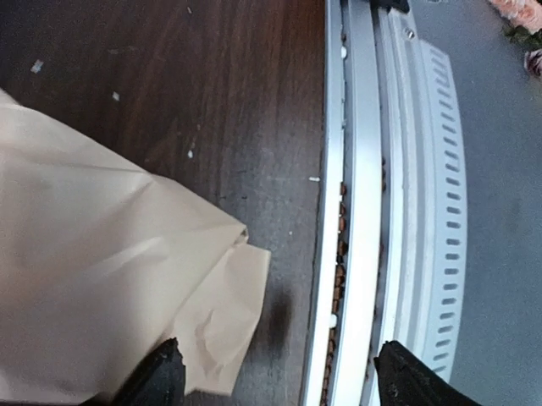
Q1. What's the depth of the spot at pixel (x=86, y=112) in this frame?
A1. The depth is 4.9 in.

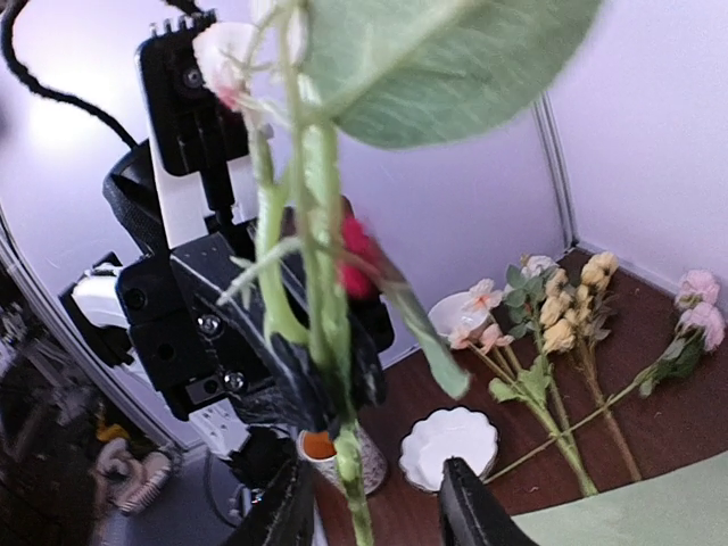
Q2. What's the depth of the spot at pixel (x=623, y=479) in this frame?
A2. The depth is 14.0 in.

